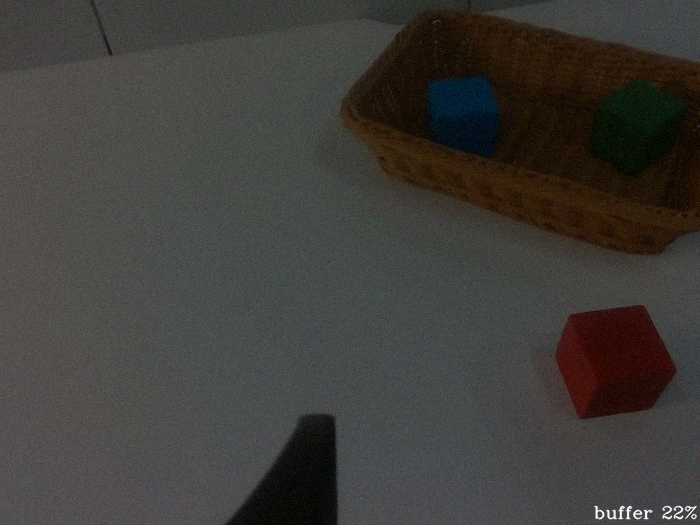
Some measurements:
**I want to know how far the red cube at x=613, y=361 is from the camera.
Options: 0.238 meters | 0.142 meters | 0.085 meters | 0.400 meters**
0.400 meters

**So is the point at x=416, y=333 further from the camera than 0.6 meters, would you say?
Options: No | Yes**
No

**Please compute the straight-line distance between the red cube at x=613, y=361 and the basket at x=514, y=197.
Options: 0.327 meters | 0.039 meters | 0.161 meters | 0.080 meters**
0.161 meters

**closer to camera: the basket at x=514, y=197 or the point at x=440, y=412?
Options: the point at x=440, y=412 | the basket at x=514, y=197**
the point at x=440, y=412

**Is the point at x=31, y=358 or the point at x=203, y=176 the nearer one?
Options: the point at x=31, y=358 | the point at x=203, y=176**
the point at x=31, y=358

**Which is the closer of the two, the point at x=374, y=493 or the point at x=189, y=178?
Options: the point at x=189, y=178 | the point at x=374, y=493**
the point at x=374, y=493

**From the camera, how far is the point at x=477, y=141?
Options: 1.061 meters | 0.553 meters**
0.553 meters

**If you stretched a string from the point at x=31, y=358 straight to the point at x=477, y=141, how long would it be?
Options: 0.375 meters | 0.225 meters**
0.375 meters

